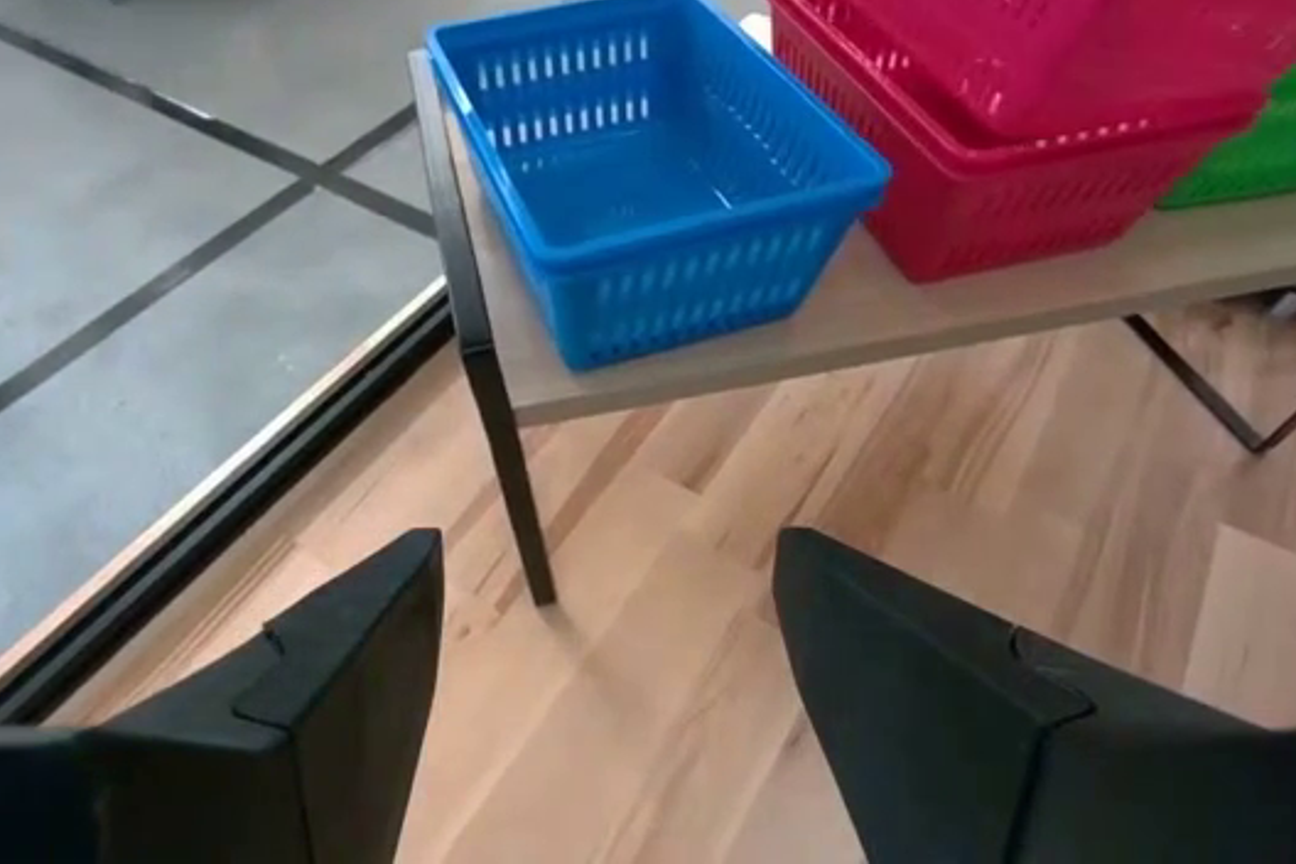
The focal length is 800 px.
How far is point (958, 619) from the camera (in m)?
0.077
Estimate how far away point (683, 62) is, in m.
0.320
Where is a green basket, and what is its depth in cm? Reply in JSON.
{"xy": [1267, 163], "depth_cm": 30.4}
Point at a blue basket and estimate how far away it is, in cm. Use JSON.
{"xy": [678, 175], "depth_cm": 33.2}
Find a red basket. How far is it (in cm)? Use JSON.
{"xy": [990, 204], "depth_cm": 26.6}
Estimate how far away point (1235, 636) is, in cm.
35.8
